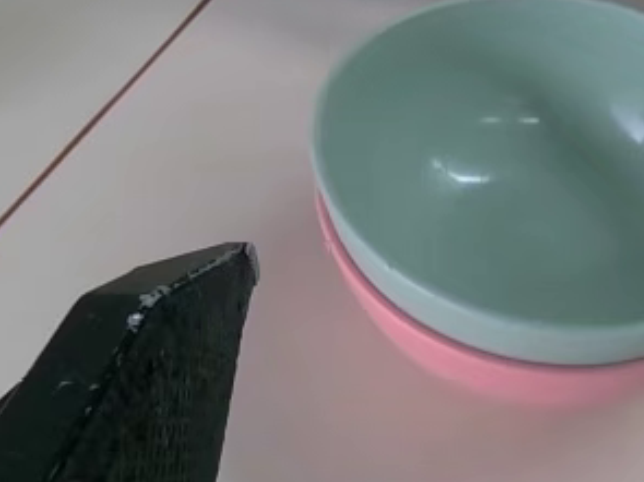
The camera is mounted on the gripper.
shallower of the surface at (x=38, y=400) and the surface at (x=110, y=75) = the surface at (x=38, y=400)
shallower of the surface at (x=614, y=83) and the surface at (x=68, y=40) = the surface at (x=614, y=83)
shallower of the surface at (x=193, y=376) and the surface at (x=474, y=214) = the surface at (x=193, y=376)
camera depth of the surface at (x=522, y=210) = 28.3 cm
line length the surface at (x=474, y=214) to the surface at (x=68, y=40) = 18.9 cm
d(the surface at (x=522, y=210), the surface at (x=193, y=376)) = 21.5 cm
